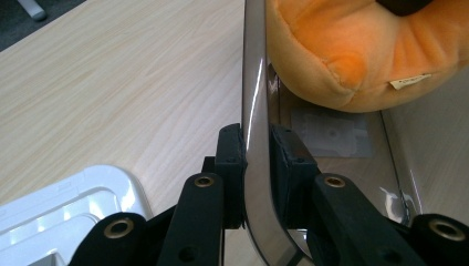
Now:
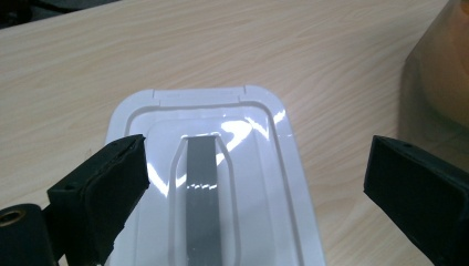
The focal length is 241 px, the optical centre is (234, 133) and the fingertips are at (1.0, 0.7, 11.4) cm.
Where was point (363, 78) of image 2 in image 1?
[223, 102]
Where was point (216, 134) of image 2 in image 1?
[54, 251]
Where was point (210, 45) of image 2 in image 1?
[46, 124]
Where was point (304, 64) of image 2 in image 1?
[157, 109]
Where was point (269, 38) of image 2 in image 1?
[114, 88]
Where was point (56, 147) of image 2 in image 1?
out of view
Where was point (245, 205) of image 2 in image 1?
out of view
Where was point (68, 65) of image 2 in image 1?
out of view
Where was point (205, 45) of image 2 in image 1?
[39, 126]
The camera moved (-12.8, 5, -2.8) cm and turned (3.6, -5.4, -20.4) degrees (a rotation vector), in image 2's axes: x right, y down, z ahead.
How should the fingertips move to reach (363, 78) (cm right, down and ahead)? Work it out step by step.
Match in image 1: (223, 102)
Lens distortion: small
Without the rotation = (223, 102) rotated by (-3.6, 5.4, 20.4) degrees = (254, 119)
Disparity in x = 254 - 363 = -109 px
Pixels from centre = 254 - 234 = 20 px
Depth = (focal length * move right - pixels from centre * move ahead) / disparity = (241 * (-12.8) - 20 * (-2.8)) / (-109) = (-3084.8 - (-56)) / (-109) = -3028.8 / (-109) = 27.8 cm
Right of the camera = (x - centre x) * depth / focal length = (363 - 234) * 27.8 / 241 = 14.9 cm
Down from the camera = (y - centre y) * depth / focal length = (78 - 133) * 27.8 / 241 = -6.3 cm
Offset = (right, down, depth) - fingertips = (14.9, -6.3, 27.8) - (1.0, 0.7, 11.4) = (13.9, -7.0, 16.4) cm
Would closing now pinch that exact spot? no
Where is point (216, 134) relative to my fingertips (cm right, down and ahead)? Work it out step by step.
Match in image 1: (54, 251)
Lens distortion: small
Without the rotation = (54, 251) rotated by (-3.6, 5.4, 20.4) degrees = (53, 197)
Disparity in x = 53 - 216 = -163 px
Pixels from centre = 53 - 234 = -181 px
Depth = (focal length * move right - pixels from centre * move ahead) / disparity = (241 * (-12.8) - (-181) * (-2.8)) / (-163) = (-3084.8 - 506.8) / (-163) = -3591.6 / (-163) = 22.0 cm
Right of the camera = (x - centre x) * depth / focal length = (216 - 234) * 22.0 / 241 = -1.6 cm
Down from the camera = (y - centre y) * depth / focal length = (134 - 133) * 22.0 / 241 = 0.1 cm
Offset = (right, down, depth) - fingertips = (-1.6, 0.1, 22.0) - (1.0, 0.7, 11.4) = (-2.6, -0.6, 10.6) cm
Would closing now pinch that exact spot? no
